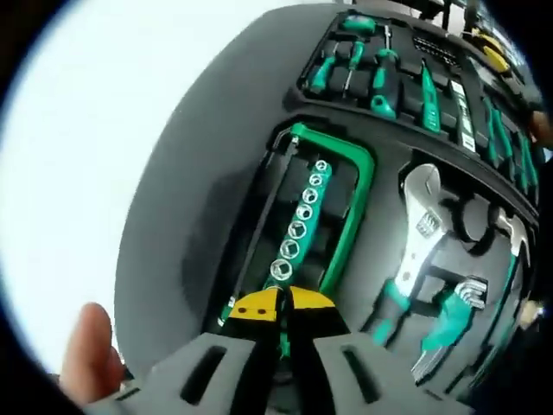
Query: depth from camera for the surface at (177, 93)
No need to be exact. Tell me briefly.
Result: That's 28 centimetres.
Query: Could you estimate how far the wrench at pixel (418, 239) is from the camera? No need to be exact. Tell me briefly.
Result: Its depth is about 10 centimetres.
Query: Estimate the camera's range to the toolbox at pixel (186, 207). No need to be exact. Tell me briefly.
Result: Depth: 19 centimetres.
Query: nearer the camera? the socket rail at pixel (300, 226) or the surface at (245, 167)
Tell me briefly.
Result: Should be the socket rail at pixel (300, 226).
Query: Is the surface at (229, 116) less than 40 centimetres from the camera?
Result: Yep
